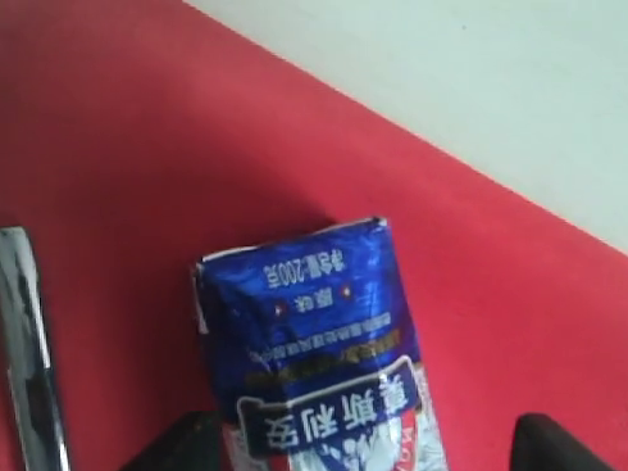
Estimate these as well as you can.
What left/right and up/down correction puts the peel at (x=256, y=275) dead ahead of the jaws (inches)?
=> I can't tell, because I don't see any peel.
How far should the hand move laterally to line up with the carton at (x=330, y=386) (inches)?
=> Left: 0.3 in
